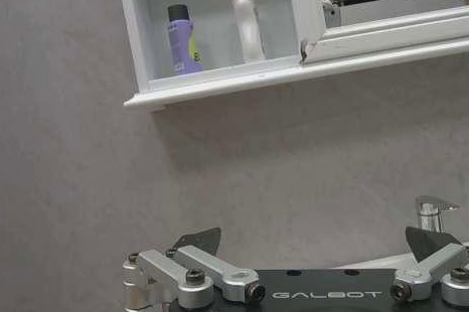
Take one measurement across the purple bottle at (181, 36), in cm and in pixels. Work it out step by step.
Actual size ≈ 11.7 cm
Opposite edges: (174, 5), (189, 72)
Size in pixels = sqrt((189 - 174)^2 + (72 - 5)^2) = 69 px
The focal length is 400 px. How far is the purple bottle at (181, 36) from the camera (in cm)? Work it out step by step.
Depth = focal length * actual size / size in pixels = 400 * 11.7 / 69 = 67.8 cm
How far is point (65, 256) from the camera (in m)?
0.77
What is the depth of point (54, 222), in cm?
76.1
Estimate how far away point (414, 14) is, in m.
0.68
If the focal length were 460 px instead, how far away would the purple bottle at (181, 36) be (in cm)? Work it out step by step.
Depth = focal length * actual size / size in pixels = 460 * 11.7 / 69 = 78.0 cm
